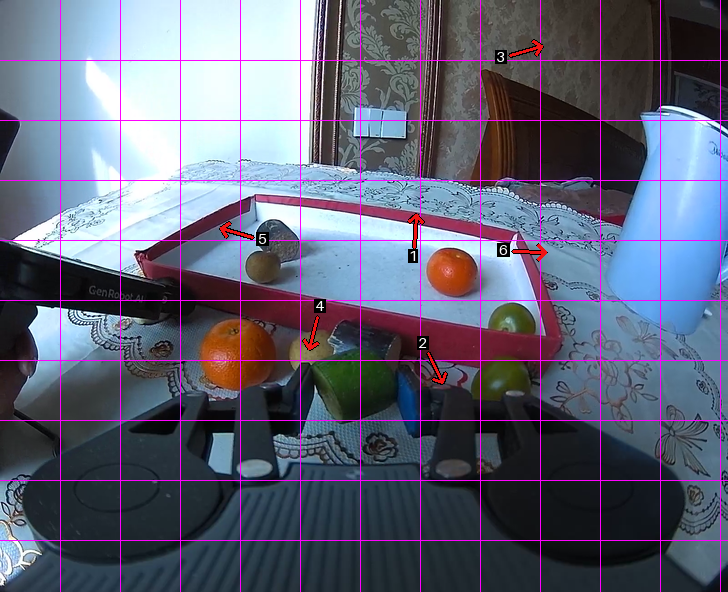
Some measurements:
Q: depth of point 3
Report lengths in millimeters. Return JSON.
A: {"result_mm": 1034}
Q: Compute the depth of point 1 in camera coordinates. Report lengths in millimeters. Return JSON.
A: {"result_mm": 357}
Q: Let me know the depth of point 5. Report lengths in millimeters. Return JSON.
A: {"result_mm": 350}
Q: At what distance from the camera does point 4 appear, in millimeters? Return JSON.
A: {"result_mm": 187}
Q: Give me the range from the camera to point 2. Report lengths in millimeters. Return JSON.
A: {"result_mm": 195}
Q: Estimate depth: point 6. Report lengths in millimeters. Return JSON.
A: {"result_mm": 379}
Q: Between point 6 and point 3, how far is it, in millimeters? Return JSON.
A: {"result_mm": 1345}
